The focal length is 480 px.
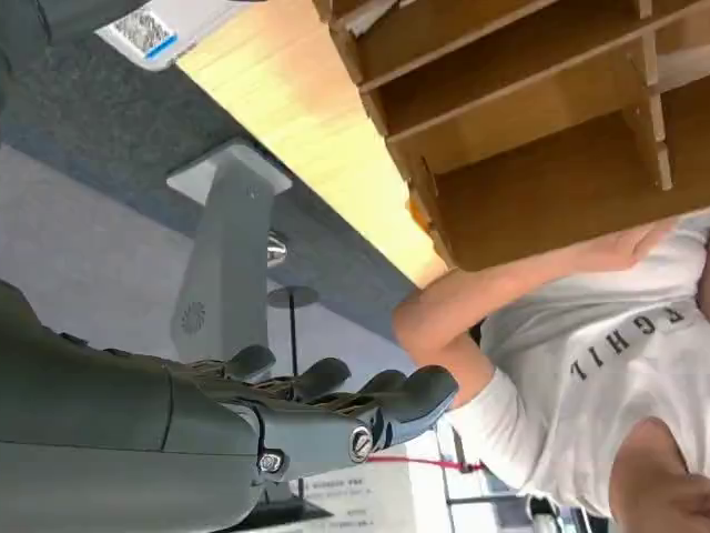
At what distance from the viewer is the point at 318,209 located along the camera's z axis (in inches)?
73.75

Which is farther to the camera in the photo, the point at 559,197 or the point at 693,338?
the point at 693,338

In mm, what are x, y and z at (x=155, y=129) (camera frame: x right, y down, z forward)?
(-585, -403, 1361)

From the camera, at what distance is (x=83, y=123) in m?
1.306

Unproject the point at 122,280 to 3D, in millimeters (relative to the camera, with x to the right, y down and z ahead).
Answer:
(-1123, 67, 2222)

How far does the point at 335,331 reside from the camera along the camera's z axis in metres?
3.301

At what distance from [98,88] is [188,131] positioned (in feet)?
0.874

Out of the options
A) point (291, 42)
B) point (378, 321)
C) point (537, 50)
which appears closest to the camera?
point (537, 50)

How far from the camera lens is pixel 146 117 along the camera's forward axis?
51.84 inches

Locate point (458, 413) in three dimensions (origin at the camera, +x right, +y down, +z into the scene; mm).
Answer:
(152, 218, 724)

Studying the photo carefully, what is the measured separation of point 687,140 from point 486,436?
1.966 ft

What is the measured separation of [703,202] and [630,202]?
0.026 metres

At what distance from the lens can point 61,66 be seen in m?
1.129

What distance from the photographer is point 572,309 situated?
0.802 meters

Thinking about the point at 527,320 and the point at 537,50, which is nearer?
the point at 537,50

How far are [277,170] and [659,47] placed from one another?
1.421 meters

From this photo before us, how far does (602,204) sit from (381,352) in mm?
3787

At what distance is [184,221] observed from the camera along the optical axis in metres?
1.824

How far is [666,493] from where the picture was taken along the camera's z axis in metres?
0.673

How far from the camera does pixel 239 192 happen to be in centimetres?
146.9

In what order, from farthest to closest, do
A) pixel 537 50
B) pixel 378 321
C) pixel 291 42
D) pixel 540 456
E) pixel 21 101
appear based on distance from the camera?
pixel 378 321, pixel 21 101, pixel 540 456, pixel 291 42, pixel 537 50

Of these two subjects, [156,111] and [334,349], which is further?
[334,349]

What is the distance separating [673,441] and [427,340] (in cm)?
43.9
